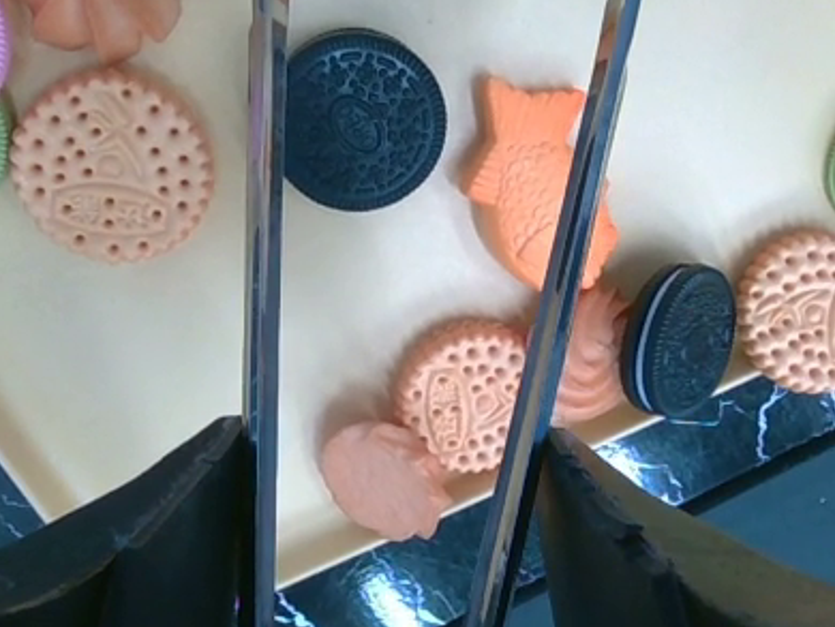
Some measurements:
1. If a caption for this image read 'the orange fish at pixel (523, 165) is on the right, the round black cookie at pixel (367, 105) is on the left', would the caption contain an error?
no
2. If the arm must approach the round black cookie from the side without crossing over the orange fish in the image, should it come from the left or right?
left
